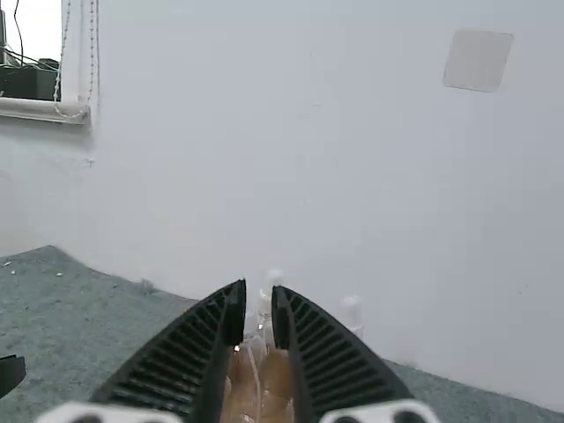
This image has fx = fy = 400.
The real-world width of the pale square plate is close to seven centimetres.
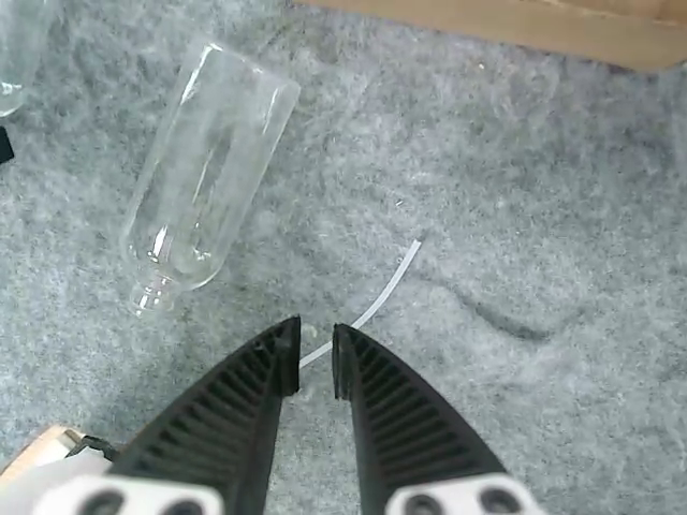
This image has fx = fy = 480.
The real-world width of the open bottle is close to five centimetres.
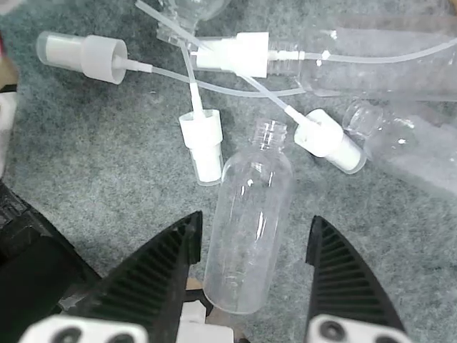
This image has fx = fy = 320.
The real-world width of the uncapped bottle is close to five centimetres.
